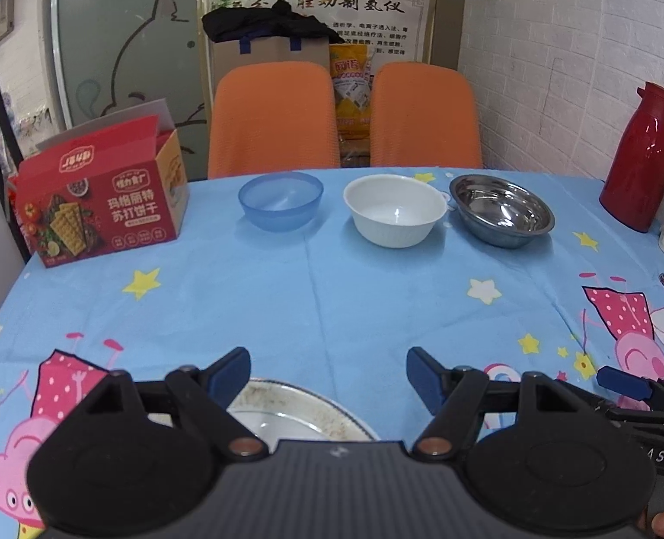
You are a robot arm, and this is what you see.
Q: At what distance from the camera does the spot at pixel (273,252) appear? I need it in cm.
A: 34.6 cm
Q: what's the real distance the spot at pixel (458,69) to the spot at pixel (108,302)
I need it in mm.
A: 1489 mm
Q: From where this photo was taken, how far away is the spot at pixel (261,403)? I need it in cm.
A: 17.0 cm
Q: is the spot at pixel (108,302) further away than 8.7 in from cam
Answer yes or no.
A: Yes
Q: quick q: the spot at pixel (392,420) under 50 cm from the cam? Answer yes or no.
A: Yes
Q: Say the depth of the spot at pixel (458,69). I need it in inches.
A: 45.1 in
